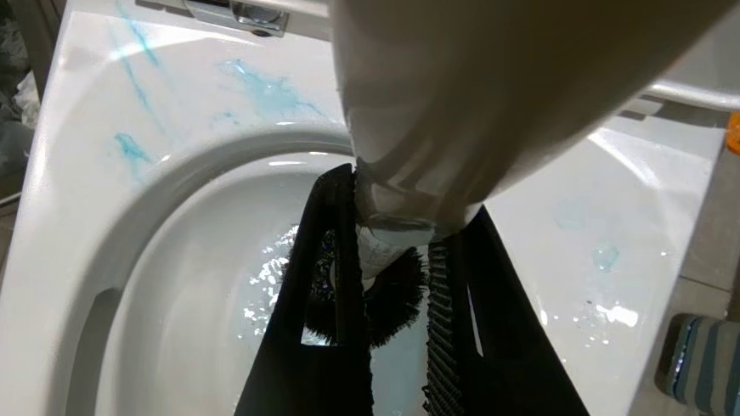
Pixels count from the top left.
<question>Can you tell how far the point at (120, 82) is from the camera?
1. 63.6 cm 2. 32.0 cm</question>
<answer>2</answer>
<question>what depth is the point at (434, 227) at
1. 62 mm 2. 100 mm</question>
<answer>2</answer>
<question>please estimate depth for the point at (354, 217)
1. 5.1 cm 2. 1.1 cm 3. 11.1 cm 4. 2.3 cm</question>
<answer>3</answer>
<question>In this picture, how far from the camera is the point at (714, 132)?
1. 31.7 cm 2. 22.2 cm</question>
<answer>1</answer>
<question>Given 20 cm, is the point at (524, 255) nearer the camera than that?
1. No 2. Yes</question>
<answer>1</answer>
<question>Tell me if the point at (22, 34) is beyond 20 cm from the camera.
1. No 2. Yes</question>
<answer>2</answer>
